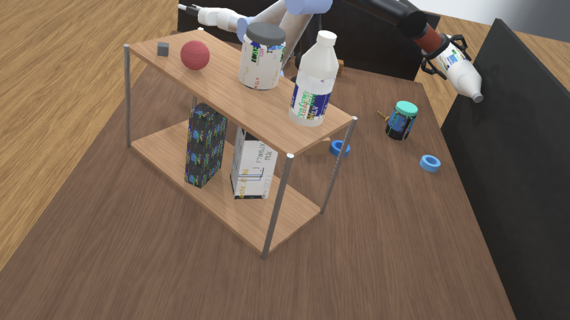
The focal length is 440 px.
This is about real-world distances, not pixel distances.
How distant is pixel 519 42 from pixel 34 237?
4.440ft

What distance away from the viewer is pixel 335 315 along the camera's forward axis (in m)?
0.779

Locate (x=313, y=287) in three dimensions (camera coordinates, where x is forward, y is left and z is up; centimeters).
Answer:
(81.7, -5.4, -23.7)

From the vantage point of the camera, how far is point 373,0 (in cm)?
122.9

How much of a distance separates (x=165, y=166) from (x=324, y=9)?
0.478 meters

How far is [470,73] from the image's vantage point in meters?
1.439

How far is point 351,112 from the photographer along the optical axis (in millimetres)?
1354

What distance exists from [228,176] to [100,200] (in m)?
0.271

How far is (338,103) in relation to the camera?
54.52 inches

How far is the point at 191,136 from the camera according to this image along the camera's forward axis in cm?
87.8

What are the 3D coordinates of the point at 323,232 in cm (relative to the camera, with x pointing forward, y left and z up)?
(93.2, -8.1, -15.4)

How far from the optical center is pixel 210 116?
84.4 cm

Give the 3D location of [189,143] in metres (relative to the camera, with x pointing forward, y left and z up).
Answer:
(0.890, 0.193, 0.034)

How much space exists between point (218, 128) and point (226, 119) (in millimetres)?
32

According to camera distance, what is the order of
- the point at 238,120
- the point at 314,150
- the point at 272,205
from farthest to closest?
the point at 314,150 > the point at 272,205 > the point at 238,120

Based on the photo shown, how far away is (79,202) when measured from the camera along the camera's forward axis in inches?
34.12

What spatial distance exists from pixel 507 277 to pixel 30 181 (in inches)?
78.33

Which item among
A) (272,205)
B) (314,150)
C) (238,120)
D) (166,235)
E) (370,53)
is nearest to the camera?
(238,120)

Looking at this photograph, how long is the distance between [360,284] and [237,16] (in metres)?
0.766

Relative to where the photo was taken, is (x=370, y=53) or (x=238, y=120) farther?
(x=370, y=53)

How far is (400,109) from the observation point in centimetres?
122.6

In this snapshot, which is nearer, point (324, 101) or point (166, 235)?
point (324, 101)
